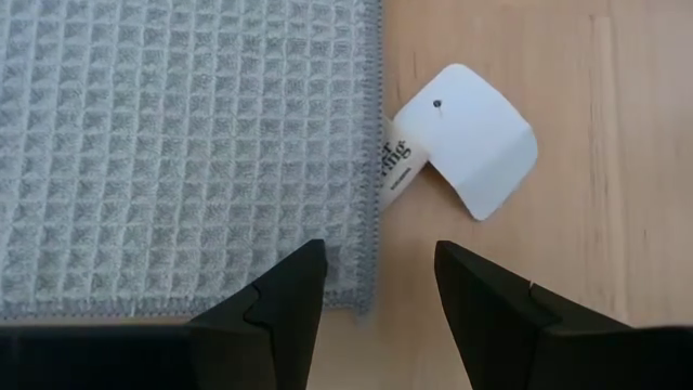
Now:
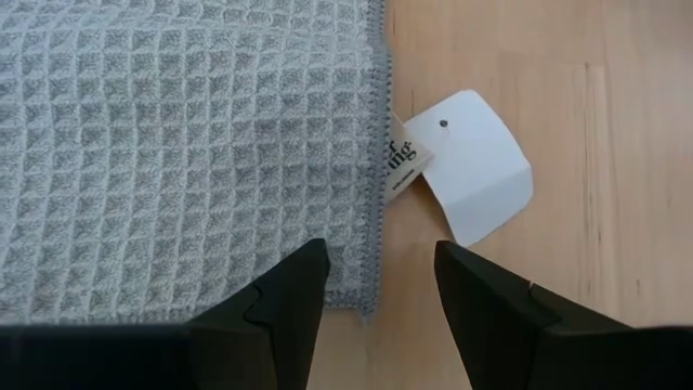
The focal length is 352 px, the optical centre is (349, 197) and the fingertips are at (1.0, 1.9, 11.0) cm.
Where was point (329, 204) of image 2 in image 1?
[325, 203]
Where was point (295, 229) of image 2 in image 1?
[291, 228]
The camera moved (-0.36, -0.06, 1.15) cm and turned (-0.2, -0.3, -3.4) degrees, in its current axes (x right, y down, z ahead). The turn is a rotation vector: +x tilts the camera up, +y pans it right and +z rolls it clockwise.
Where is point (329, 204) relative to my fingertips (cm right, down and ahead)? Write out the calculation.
Match in image 1: (325, 203)
Lens distortion: small
Without the rotation = (325, 203) rotated by (0.2, 0.3, 3.4) degrees = (327, 200)
Parallax in y = 200 − 204 = -4 px, too small to triangulate
Depth by eye ≈ 11.1 cm
Right of the camera = (x − centre x) × depth ÷ focal length = (329 − 349) × 11.1 ÷ 352 = -0.6 cm
Down from the camera = (y − centre y) × depth ÷ focal length = (204 − 197) × 11.1 ÷ 352 = 0.2 cm
From the fingertips = (right, down, depth) − fingertips = (-0.6, 0.2, 11.1) − (1.0, 1.9, 11.0) = (-1.6, -1.7, 0.1) cm
Between the fingers? maybe
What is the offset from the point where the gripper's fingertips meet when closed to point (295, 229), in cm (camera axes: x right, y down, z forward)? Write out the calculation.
Match in image 1: (291, 228)
Lens distortion: small
Without the rotation = (291, 228) rotated by (0.2, 0.3, 3.4) degrees = (291, 223)
Parallax in y = 223 − 229 = -6 px, too small to triangulate
Depth by eye ≈ 11.0 cm
Right of the camera = (x − centre x) × depth ÷ focal length = (295 − 349) × 11.0 ÷ 352 = -1.7 cm
Down from the camera = (y − centre y) × depth ÷ focal length = (229 − 197) × 11.0 ÷ 352 = 1.0 cm
From the fingertips = (right, down, depth) − fingertips = (-1.7, 1.0, 11.0) − (1.0, 1.9, 11.0) = (-2.7, -0.9, 0.0) cm
Between the fingers? maybe
